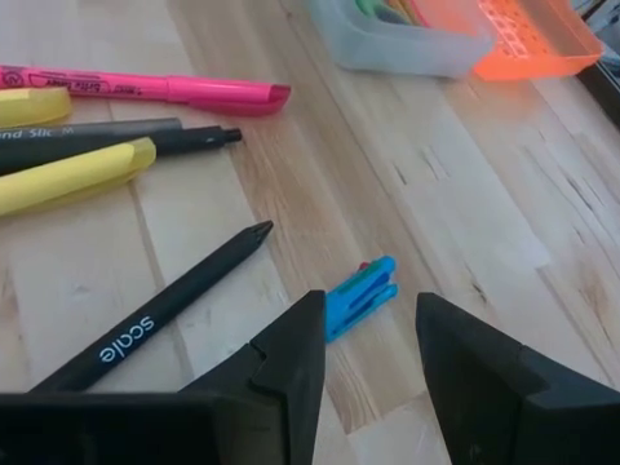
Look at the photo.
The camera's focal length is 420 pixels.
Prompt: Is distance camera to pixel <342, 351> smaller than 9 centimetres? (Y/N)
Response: N

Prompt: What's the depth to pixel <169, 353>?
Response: Pixel <169, 353> lies at roughly 14.5 centimetres from the camera.

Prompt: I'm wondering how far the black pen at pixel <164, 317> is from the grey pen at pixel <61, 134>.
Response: A straight line from the grey pen at pixel <61, 134> to the black pen at pixel <164, 317> would be 8.0 centimetres long.

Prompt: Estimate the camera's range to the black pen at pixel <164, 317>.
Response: The distance from the camera to the black pen at pixel <164, 317> is 14.5 centimetres.

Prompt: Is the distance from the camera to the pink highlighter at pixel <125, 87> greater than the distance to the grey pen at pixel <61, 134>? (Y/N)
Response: Y

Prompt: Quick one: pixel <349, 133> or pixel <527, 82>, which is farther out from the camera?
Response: Measured from the camera, the farther of pixel <527, 82> and pixel <349, 133> is pixel <527, 82>.

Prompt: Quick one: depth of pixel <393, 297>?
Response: Pixel <393, 297> sits 19.2 centimetres from the camera.

